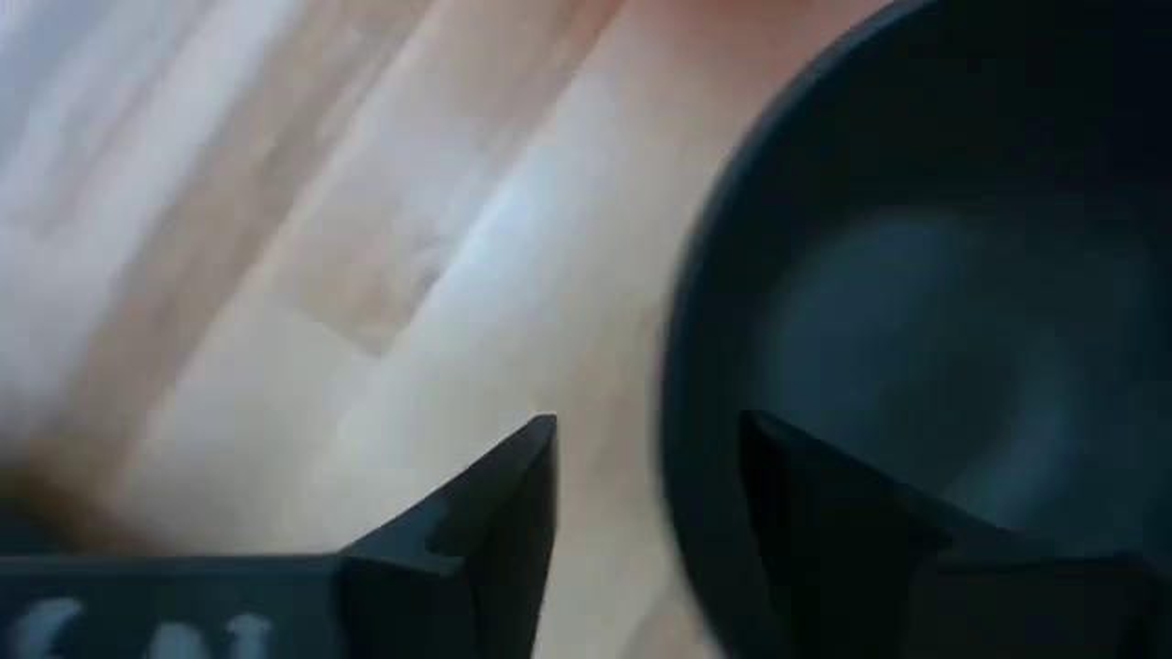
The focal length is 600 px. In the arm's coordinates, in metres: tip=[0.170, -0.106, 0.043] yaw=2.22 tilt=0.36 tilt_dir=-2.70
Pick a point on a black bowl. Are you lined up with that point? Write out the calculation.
Black bowl: at (925, 293)
Where the gripper would land: (611, 402)
Offset right in the image: about 0.077 m
Offset up in the image: about 0.030 m
Image right, in the arm's axes = (cos(yaw), sin(yaw)) = (cos(2.22), sin(2.22)) = (-0.605, 0.797)
Image up, in the arm's axes = (-sin(yaw), cos(yaw)) = (-0.797, -0.605)
Move = offset right * image right + offset up * image up = 0.077 * (-0.605, 0.797) + 0.030 * (-0.797, -0.605) = (-0.070, 0.043) m
Target = tip + move = (0.170, -0.106) + (-0.070, 0.043) = (0.100, -0.063) m
Distance to move = sqrt((-0.070)^2 + 0.043^2) = 0.082 m
Lined up (within 0.02 m)? 0.082 >= 0.02, so no
